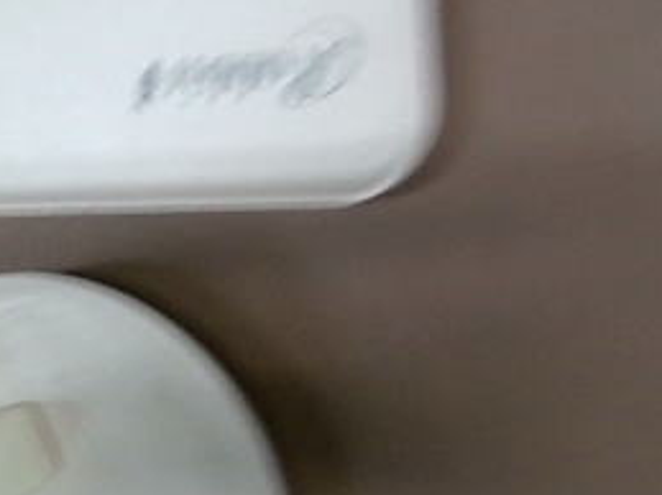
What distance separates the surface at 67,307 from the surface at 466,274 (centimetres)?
14.9
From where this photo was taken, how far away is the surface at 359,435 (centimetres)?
35.4
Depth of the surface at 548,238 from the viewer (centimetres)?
31.9
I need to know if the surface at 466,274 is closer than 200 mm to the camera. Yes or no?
no
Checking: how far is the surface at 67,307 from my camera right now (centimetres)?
37.2
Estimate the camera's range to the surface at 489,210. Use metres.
0.325
